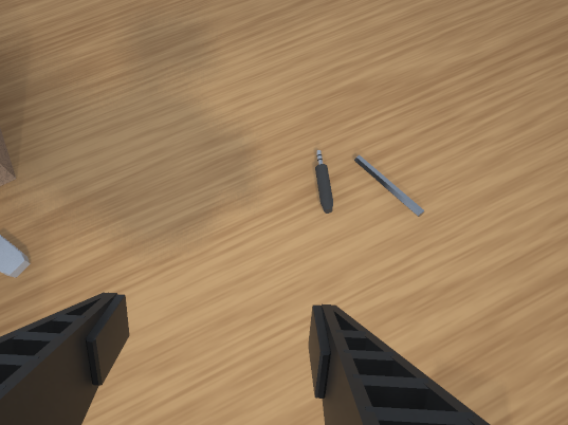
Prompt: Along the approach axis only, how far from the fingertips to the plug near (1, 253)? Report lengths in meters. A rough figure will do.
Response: 0.13

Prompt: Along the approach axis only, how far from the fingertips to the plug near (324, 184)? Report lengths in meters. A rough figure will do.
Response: 0.16

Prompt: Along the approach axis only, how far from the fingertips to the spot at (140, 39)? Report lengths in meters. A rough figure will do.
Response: 0.29

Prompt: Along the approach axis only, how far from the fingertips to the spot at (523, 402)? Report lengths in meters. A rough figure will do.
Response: 0.07

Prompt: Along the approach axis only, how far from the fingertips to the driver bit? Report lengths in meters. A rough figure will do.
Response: 0.16

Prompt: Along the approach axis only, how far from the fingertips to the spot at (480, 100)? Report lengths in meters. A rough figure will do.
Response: 0.22

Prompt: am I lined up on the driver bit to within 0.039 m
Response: nope

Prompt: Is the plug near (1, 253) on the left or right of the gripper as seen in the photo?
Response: left

